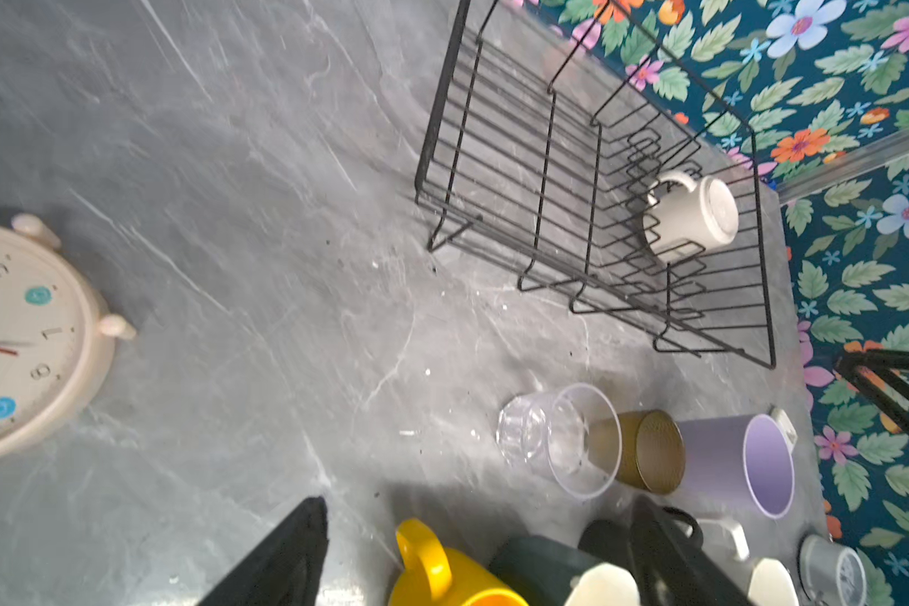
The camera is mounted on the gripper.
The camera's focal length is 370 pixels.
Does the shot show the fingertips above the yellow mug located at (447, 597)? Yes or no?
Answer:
Yes.
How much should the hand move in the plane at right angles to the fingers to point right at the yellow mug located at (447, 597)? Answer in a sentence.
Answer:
Translate 0.018 m left and 0.167 m down.
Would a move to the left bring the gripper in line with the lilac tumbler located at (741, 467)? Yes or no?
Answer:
No
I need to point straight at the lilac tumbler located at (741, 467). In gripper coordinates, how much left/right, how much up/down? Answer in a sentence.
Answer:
Go 0.240 m right and 0.186 m down.
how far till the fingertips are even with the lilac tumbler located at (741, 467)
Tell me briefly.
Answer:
Still 0.176 m.
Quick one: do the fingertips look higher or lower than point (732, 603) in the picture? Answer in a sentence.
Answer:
The fingertips are higher in the picture.
